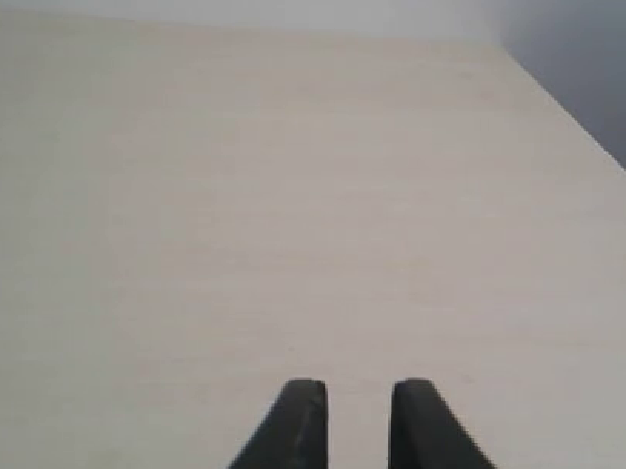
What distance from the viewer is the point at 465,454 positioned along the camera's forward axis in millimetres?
92

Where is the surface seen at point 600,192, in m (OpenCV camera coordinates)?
(0.214, -0.031, 0.554)

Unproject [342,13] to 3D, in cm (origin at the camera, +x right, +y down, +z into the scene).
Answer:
(2.7, -20.1, 68.6)

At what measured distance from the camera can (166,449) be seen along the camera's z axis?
1.054 feet

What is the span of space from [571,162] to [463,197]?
0.408ft

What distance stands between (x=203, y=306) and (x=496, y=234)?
0.20m

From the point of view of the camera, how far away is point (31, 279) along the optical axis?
38.9 centimetres

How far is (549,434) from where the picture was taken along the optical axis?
1.180 feet

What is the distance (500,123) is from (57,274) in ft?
1.25

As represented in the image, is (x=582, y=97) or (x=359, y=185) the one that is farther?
(x=582, y=97)

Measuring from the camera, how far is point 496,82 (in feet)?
2.26

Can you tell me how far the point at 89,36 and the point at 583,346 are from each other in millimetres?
447

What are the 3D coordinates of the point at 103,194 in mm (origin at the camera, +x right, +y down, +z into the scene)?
(-123, -24, 456)

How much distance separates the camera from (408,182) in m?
0.52

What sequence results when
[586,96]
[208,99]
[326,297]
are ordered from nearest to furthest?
[326,297] → [208,99] → [586,96]

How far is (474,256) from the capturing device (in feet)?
1.52

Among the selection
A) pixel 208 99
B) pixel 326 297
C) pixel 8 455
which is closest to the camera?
pixel 8 455

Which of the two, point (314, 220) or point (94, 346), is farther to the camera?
point (314, 220)

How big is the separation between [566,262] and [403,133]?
168mm

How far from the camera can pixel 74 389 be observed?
338 millimetres

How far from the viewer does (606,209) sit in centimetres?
53.7

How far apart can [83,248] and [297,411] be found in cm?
33.4

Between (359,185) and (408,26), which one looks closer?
(359,185)
